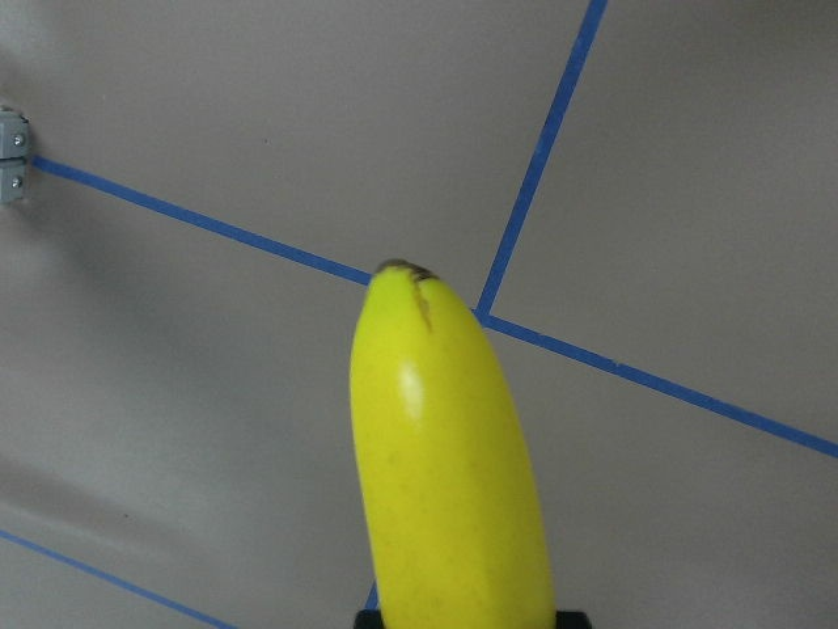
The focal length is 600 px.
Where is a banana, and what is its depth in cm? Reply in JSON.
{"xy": [461, 562], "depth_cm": 12.2}
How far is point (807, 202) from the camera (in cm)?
37.7
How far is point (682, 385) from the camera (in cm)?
43.0
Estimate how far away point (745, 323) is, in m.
0.408
